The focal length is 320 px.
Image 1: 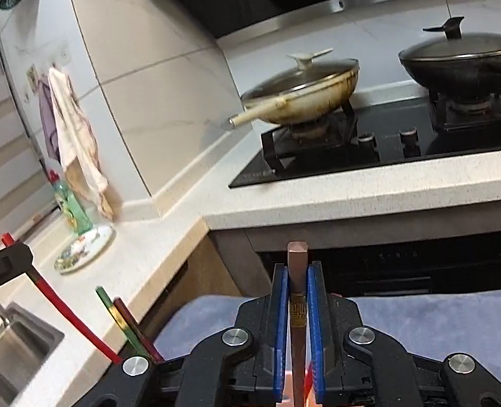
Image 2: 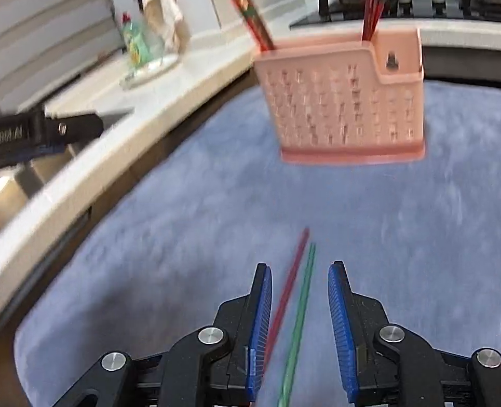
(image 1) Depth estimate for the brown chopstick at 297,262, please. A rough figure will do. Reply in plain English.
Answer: The depth of the brown chopstick at 297,262 is 11 cm.
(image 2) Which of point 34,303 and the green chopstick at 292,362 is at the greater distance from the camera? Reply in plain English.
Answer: Of point 34,303 and the green chopstick at 292,362, the more distant from the viewpoint is point 34,303.
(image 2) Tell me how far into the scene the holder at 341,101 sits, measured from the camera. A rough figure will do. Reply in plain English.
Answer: The holder at 341,101 has a depth from the camera of 32 cm.
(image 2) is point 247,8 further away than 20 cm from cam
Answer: Yes
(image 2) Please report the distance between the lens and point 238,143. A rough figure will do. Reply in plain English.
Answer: Along the camera's viewing axis, point 238,143 is 50 cm out.
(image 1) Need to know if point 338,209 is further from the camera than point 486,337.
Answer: Yes
